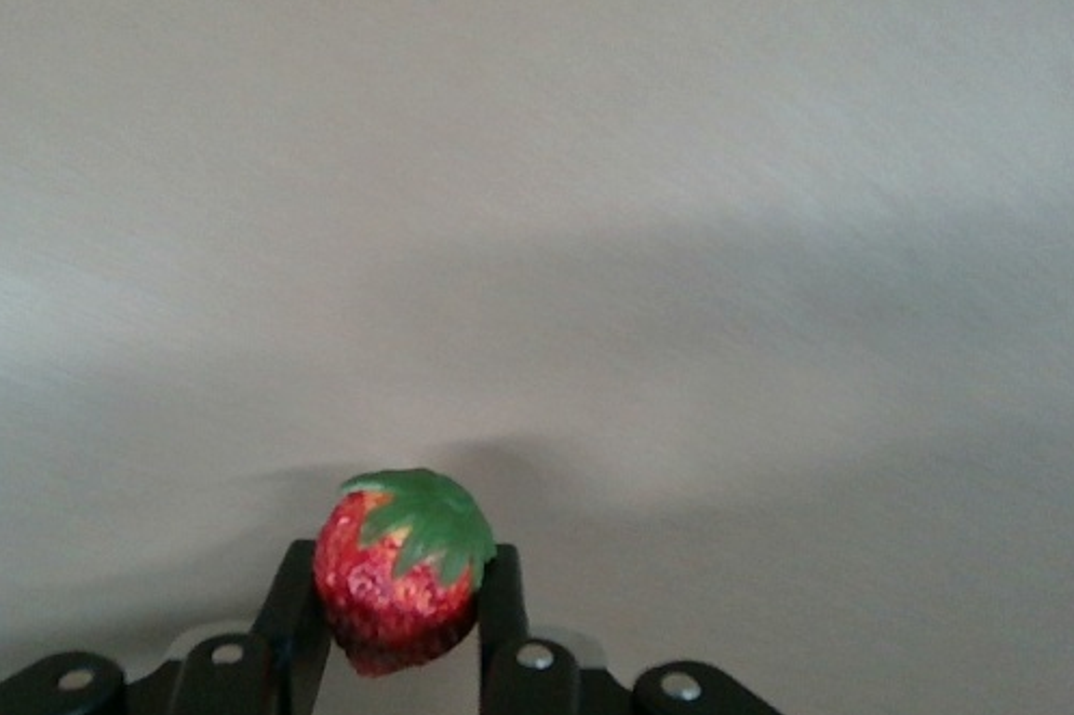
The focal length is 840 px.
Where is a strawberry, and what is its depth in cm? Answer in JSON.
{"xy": [407, 545], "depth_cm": 13.3}
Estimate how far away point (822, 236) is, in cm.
18.1
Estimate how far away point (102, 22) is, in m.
0.176
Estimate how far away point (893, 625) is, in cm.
18.2
